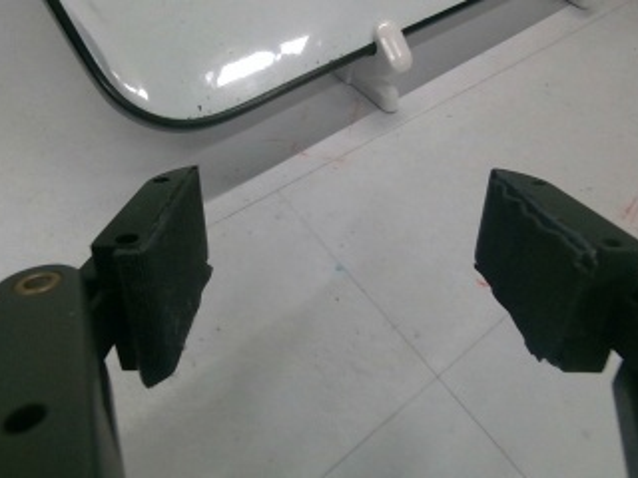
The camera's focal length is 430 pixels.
### Is it the case that point (x=202, y=317) is closer to the camera than point (x=363, y=230)? (Y/N)
Y

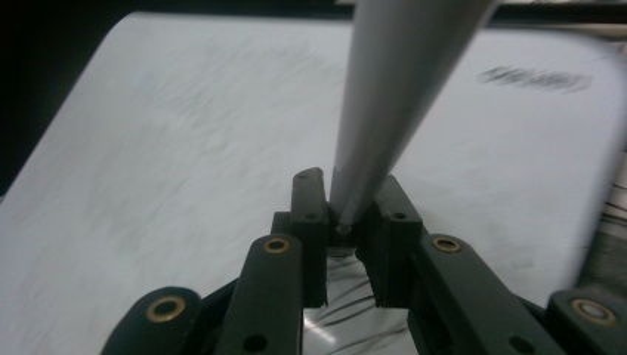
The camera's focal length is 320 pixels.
### Is it the case that point (x=71, y=142) is closer to the camera than point (x=261, y=278)? (Y/N)
N

